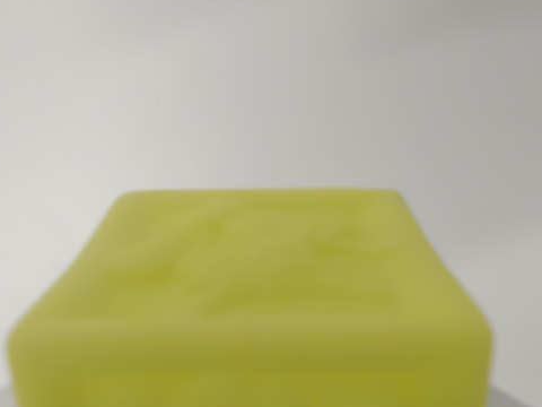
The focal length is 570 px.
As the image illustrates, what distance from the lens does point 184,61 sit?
0.842 ft

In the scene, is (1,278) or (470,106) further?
(1,278)

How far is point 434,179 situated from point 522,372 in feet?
0.399

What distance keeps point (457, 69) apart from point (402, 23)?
1.32 inches

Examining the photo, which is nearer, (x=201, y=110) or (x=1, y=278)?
(x=201, y=110)

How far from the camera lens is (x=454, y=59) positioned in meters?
0.260

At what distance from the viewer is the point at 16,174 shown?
272 millimetres

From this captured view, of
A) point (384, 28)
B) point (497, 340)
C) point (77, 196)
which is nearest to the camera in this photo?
point (384, 28)

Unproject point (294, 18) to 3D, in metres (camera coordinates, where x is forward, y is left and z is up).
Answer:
(0.252, -0.010, 0.082)

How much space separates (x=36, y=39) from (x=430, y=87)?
0.179 metres

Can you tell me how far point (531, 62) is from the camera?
0.860ft

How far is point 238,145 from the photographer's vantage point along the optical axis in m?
0.270

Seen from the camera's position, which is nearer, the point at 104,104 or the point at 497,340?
the point at 104,104

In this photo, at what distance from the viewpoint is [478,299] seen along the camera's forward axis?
0.299 metres

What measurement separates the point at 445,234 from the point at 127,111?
16.6 centimetres

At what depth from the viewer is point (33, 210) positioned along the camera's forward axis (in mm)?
278

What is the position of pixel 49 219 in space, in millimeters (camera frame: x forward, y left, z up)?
(280, 109, -8)

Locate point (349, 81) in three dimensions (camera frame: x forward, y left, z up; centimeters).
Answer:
(26.2, -3.6, 5.6)

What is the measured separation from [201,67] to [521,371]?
231 mm

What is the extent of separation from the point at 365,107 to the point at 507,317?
0.135 metres

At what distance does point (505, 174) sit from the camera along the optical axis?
279 mm

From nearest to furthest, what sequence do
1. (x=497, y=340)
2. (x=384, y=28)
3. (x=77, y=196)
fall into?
(x=384, y=28) → (x=77, y=196) → (x=497, y=340)

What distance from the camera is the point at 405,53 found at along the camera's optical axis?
25.9 centimetres
